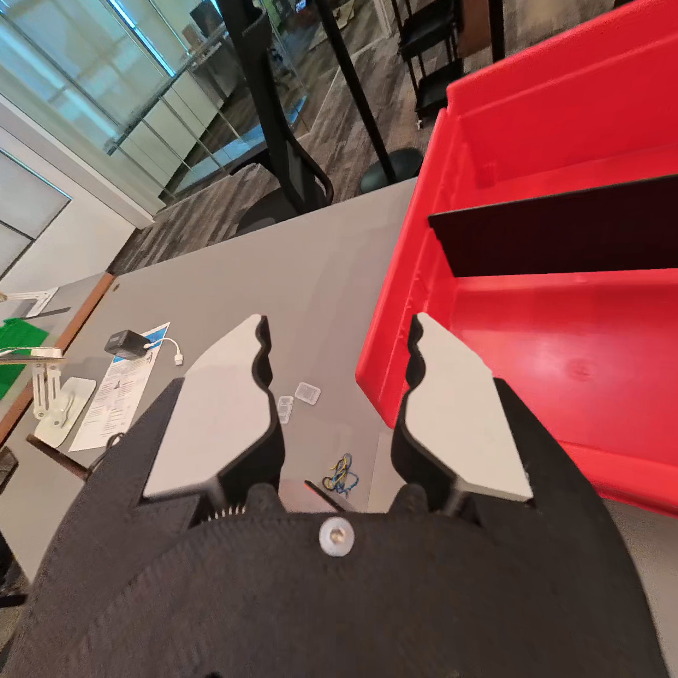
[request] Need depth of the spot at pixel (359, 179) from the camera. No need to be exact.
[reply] Roughly 186cm
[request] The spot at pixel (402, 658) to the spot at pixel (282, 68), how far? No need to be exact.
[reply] Roughly 505cm
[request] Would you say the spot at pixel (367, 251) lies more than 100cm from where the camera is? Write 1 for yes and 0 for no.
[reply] 0
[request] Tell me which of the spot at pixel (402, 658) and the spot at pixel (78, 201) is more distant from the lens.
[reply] The spot at pixel (78, 201)
